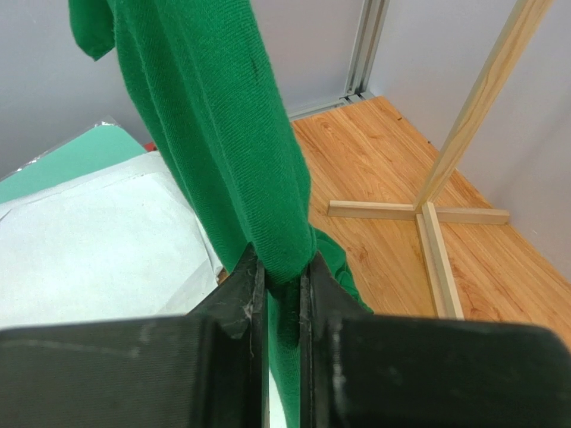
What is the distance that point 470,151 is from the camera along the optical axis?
1.989ft

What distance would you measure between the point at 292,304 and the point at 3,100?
586 mm

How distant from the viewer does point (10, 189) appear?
0.508 meters

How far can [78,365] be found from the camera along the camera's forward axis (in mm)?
32

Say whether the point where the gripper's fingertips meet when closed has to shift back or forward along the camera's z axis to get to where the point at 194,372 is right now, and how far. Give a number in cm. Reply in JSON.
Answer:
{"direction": "back", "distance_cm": 11.4}

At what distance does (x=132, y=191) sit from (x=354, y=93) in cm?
50.1

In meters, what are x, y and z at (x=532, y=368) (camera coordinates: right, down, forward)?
(0.020, 0.013, 0.031)

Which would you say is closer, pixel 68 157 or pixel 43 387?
pixel 43 387

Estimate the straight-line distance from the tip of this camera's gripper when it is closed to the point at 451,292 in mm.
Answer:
373

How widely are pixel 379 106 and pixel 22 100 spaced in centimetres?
58.9

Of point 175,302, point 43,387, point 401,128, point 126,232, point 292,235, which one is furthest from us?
point 401,128

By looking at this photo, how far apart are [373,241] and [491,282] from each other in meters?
0.168

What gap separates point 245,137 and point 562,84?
0.504 metres

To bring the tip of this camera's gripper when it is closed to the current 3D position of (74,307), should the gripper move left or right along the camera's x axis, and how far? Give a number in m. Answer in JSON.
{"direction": "left", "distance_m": 0.245}

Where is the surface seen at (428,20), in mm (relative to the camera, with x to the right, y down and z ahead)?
(226, -305, 596)

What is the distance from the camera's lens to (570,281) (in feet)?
1.723

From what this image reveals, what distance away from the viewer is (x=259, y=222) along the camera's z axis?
107mm

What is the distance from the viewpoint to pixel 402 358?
0.104 feet

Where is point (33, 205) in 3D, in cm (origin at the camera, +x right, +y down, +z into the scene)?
(-33.0, -1.1, 50.0)

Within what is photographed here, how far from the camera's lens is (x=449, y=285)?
46.1 cm

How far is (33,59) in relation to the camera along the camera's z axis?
502 millimetres

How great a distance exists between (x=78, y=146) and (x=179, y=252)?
229 millimetres

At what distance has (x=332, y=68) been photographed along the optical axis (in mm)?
754

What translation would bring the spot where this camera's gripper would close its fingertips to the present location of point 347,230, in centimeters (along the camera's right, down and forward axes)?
(9.0, 0.8, 40.9)

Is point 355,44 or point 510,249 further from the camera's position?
point 355,44

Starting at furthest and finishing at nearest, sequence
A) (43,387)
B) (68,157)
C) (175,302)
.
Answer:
(68,157), (175,302), (43,387)

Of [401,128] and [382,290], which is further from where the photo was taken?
[401,128]
